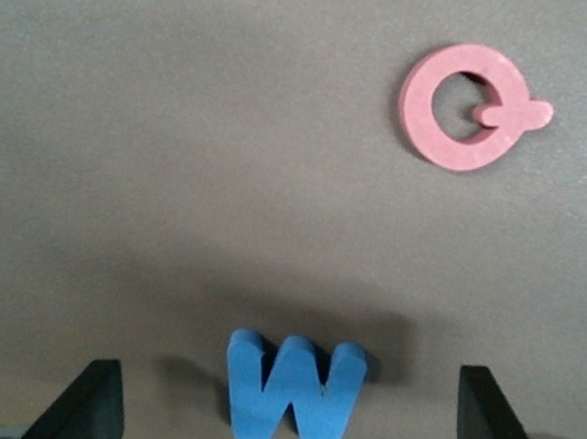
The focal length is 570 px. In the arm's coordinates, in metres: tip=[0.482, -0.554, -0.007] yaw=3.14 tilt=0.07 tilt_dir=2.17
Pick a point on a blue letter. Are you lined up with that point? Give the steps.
Blue letter: at (258, 402)
Going straight down, the gripper lands at: (291, 393)
Error right in the image ≈ -0.009 m
Error up in the image ≈ 0.001 m
Image right, in the arm's axes = (cos(yaw), sin(yaw)) = (cos(3.14), sin(3.14)) = (-1.000, 0.002)
Image up, in the arm's axes = (-sin(yaw), cos(yaw)) = (-0.002, -1.000)
Move = error right × image right + error up × image up = -0.009 × (-1.000, 0.002) + 0.001 × (-0.002, -1.000) = (0.009, -0.001) m
Goal = tip + move = (0.482, -0.554) + (0.009, -0.001) = (0.491, -0.555) m
Length of the move = √(0.009² + (-0.001)²) = 0.009 m
Lined up (within 0.02 m)? 0.009 < 0.02, so yes
